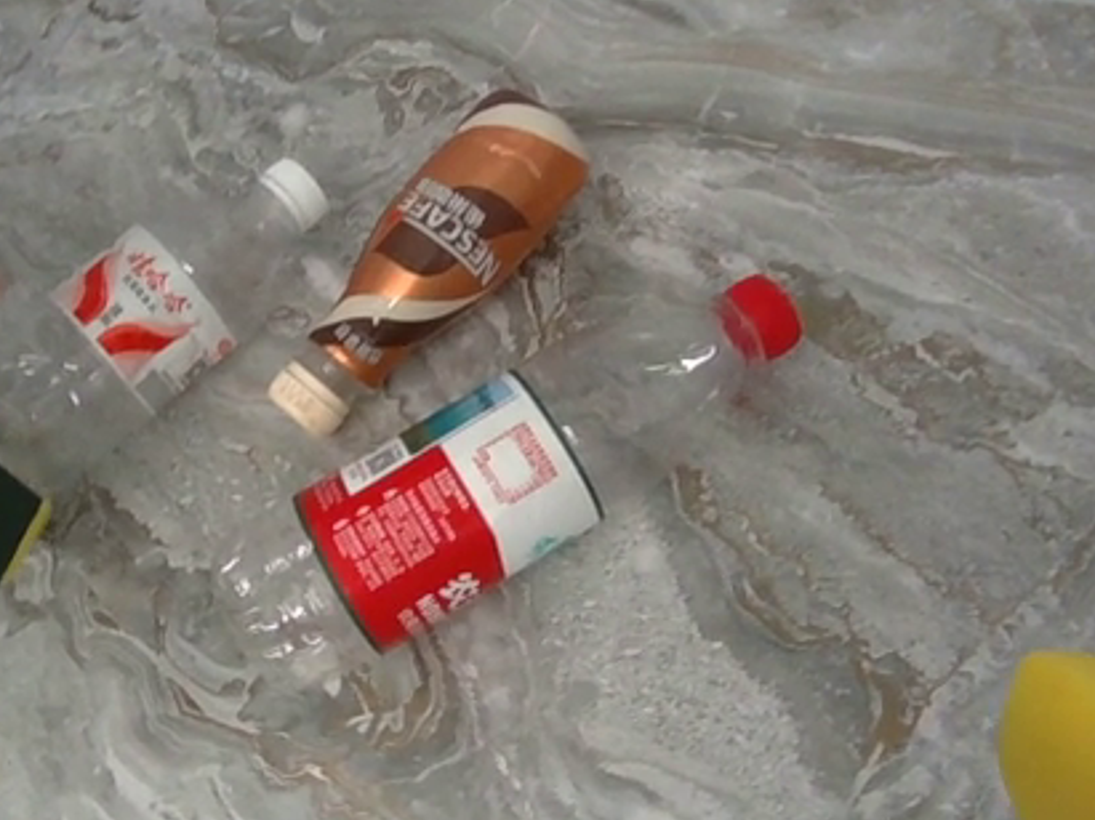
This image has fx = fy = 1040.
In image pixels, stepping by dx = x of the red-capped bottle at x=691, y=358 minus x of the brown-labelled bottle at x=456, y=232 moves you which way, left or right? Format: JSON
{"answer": "right"}

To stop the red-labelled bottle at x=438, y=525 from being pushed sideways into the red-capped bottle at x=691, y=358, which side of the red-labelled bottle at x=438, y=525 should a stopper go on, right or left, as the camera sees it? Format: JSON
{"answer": "right"}

